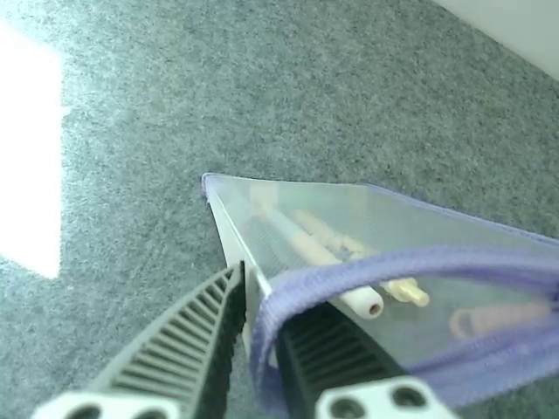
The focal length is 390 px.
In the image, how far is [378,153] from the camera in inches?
13.51

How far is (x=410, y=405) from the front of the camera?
0.075 m

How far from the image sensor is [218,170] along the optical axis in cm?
30.0

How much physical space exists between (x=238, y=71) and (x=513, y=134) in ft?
0.907

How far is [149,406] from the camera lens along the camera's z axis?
0.072 meters

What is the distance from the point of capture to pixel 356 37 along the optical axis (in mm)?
375

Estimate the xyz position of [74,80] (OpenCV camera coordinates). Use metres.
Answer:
(-0.149, -0.094, 0.291)

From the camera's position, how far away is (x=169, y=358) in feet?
0.297

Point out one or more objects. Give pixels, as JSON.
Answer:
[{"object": "see-through pouch", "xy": [367, 227]}]

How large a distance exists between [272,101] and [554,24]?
0.301m

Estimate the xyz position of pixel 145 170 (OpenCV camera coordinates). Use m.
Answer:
(-0.096, -0.028, 0.285)

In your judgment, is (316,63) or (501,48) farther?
(501,48)

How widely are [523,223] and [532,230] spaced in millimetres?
11

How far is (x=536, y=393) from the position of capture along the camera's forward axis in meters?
0.314

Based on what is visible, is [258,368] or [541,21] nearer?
[258,368]

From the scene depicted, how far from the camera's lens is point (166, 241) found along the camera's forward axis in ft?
0.900

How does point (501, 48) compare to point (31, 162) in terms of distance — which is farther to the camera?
point (501, 48)
